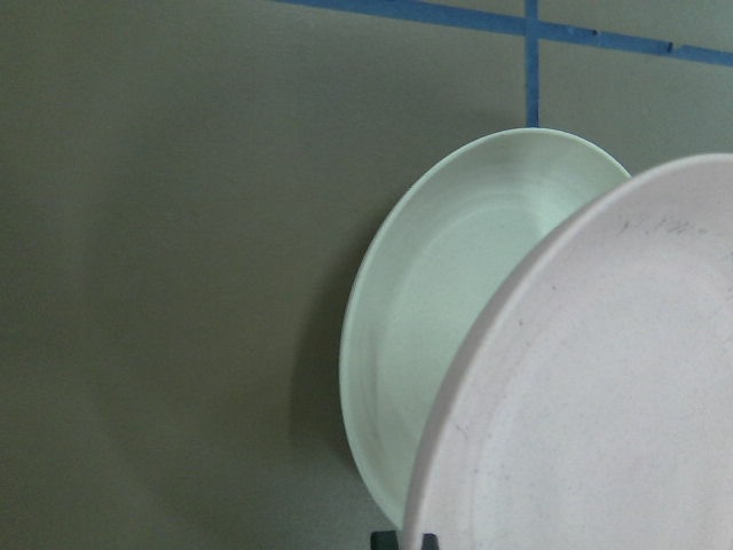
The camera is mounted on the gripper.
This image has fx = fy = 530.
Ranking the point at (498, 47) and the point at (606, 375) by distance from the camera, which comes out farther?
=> point at (498, 47)
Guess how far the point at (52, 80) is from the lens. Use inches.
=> 7.9
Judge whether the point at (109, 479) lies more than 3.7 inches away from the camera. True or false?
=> True.
